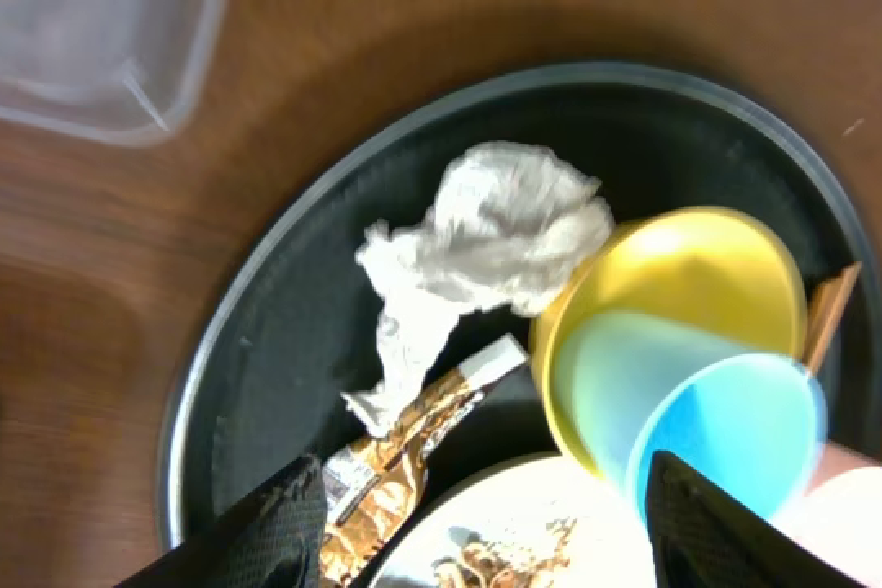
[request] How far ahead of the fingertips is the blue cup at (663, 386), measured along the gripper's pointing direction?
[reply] 6.8 centimetres.
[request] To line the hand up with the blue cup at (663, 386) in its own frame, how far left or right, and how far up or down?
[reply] Right by 5.6 centimetres / down by 2.8 centimetres.
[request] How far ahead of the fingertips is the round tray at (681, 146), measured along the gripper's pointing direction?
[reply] 17.9 centimetres.
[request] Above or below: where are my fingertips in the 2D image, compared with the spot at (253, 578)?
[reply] Above.
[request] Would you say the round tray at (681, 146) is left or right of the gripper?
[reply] Right.
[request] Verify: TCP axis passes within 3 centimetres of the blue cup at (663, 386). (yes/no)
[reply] No.
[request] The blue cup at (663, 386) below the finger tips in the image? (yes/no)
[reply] No.
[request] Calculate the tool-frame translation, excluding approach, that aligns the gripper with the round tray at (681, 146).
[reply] Right by 8.9 centimetres / up by 2.7 centimetres.
